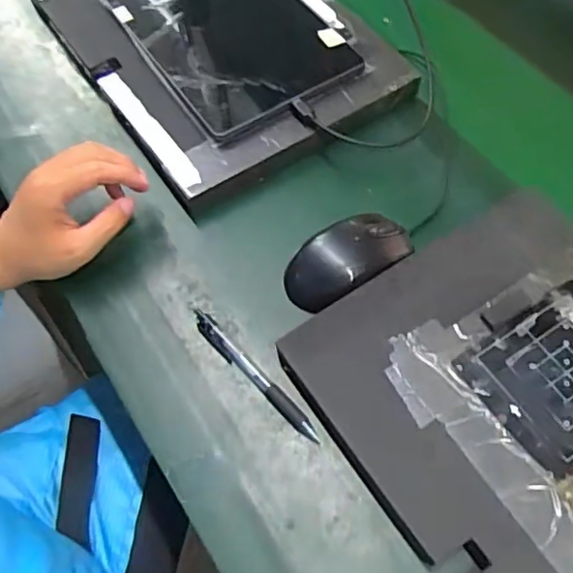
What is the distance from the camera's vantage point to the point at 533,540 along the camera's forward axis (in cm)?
37.8

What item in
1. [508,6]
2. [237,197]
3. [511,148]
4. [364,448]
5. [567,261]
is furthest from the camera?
[508,6]

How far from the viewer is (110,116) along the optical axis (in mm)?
590

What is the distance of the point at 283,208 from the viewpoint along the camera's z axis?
0.55 m

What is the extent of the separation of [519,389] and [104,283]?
0.34 m

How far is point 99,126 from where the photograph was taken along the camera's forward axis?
23.08 inches

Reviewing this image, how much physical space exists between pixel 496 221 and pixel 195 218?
0.26 meters

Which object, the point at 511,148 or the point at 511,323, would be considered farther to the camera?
the point at 511,148

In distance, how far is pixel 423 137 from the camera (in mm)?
556

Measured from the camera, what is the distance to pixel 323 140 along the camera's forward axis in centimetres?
55.2

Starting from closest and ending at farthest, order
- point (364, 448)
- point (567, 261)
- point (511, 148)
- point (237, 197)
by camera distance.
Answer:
point (364, 448) < point (567, 261) < point (237, 197) < point (511, 148)

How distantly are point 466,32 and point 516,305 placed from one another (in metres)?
0.34

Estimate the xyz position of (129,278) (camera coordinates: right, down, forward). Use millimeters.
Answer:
(-134, -7, 515)

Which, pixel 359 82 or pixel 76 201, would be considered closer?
pixel 76 201

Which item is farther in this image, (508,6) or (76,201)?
(508,6)

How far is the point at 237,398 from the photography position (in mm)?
454

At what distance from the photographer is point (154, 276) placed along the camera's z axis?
1.682ft

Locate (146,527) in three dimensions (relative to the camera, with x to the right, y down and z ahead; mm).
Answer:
(-153, 264, 663)

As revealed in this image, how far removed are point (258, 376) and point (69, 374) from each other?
485mm

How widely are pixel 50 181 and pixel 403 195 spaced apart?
305mm

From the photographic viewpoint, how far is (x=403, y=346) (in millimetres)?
445

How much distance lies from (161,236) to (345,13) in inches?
11.87

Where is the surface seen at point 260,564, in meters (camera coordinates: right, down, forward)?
(-0.017, 0.184, 0.400)
